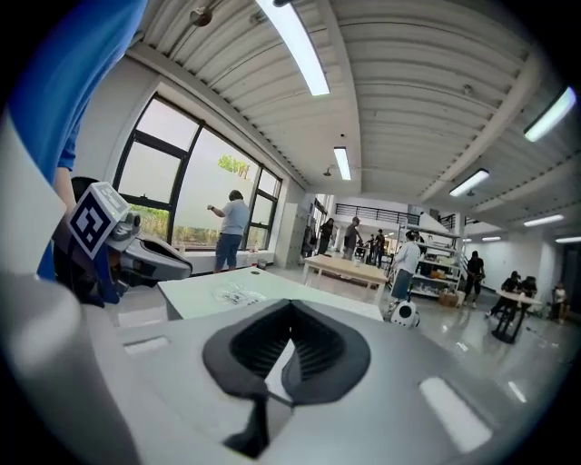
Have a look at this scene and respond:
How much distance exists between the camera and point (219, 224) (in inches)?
102.33

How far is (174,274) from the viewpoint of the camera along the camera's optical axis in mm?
164

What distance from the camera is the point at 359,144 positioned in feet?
6.463

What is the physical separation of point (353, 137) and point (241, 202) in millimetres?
2246

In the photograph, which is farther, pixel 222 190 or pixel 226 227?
pixel 222 190

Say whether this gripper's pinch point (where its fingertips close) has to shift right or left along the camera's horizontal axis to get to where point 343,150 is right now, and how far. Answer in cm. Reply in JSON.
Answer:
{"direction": "right", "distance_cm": 86.8}

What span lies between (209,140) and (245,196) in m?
1.429

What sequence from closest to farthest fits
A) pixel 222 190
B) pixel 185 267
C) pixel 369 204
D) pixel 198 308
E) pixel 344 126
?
pixel 185 267 < pixel 198 308 < pixel 344 126 < pixel 222 190 < pixel 369 204

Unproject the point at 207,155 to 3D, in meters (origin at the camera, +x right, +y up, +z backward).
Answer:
(-1.511, 1.390, -2.050)

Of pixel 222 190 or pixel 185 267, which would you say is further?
pixel 222 190

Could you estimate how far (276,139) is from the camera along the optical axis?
2.586m

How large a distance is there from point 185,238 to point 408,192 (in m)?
5.681

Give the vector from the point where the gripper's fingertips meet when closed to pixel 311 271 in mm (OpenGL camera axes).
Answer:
(637, -1126, -4007)

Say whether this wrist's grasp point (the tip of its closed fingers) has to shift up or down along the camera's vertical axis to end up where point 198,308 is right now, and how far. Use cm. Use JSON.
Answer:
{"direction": "down", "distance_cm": 18.7}

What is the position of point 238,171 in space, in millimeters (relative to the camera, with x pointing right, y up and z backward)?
(-1163, 1353, -2745)

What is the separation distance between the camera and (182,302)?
347mm

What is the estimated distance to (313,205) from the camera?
5.097 m

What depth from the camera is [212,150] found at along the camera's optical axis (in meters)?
2.115

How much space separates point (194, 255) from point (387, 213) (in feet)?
20.278

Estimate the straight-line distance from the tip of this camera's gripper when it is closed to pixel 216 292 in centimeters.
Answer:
51.6

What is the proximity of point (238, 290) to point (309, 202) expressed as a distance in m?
4.771

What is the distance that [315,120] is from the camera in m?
1.859

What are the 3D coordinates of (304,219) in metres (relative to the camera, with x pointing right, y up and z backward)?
(0.417, 0.430, -4.304)

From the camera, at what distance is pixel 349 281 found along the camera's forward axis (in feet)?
11.623

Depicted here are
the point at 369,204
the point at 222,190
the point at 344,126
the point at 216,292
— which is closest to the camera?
the point at 216,292

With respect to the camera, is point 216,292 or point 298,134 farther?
point 298,134

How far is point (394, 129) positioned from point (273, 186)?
3217 millimetres
